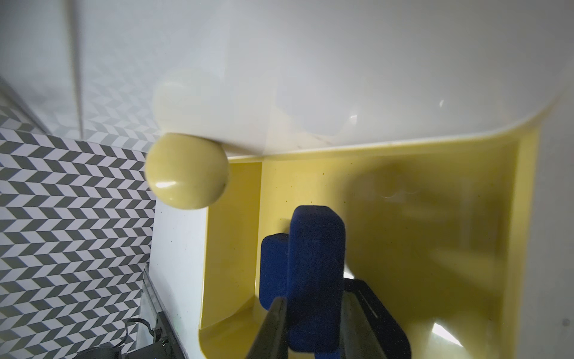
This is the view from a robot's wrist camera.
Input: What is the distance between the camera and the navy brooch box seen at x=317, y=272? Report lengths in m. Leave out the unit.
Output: 0.079
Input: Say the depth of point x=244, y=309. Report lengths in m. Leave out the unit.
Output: 0.204
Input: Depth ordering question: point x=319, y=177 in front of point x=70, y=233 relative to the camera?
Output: Yes
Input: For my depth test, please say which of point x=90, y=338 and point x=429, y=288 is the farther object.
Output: point x=90, y=338
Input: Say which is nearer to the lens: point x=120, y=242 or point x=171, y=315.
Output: point x=171, y=315
